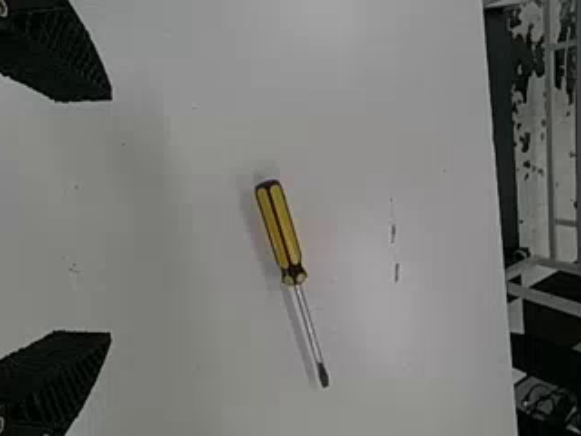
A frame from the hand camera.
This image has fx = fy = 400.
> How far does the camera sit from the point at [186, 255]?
26.5cm.
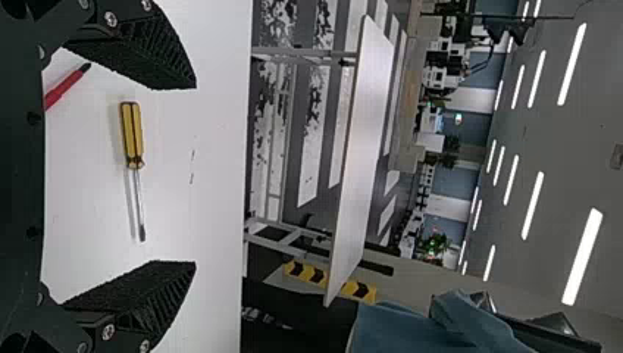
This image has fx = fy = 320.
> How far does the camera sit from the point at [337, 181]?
361.9cm.
